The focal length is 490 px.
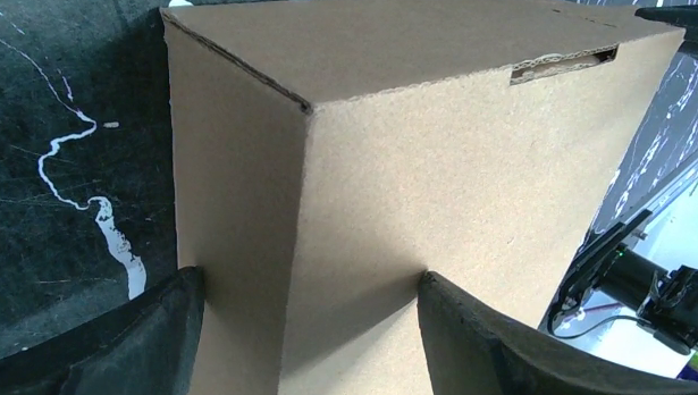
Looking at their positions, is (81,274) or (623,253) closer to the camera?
(81,274)

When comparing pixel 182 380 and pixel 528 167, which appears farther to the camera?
pixel 528 167

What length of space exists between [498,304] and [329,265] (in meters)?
0.120

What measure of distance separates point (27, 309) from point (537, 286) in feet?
0.674

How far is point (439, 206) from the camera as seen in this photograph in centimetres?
12.8

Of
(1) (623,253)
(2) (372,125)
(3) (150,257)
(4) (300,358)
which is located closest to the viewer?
(2) (372,125)

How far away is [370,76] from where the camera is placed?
0.320 ft

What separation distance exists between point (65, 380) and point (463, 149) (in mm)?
96

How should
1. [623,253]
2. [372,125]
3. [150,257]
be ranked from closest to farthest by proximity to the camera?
1. [372,125]
2. [150,257]
3. [623,253]

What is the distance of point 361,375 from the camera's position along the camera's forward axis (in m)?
0.146

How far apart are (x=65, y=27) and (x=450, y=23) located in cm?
10.2

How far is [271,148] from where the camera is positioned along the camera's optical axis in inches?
3.69

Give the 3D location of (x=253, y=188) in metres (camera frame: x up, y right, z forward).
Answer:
(0.002, -0.020, 0.103)

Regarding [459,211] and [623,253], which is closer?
[459,211]

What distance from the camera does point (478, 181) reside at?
0.136 m

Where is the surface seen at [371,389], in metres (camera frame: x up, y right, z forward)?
(-0.062, 0.007, 0.156)

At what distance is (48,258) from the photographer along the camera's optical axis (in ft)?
0.417

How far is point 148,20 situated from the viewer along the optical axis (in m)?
0.117

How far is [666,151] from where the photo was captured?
566 millimetres

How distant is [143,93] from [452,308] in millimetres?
93

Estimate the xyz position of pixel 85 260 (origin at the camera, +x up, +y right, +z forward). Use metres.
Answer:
(-0.018, -0.076, 0.135)

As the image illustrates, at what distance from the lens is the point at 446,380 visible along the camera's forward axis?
0.115 m

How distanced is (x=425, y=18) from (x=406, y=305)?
84 millimetres
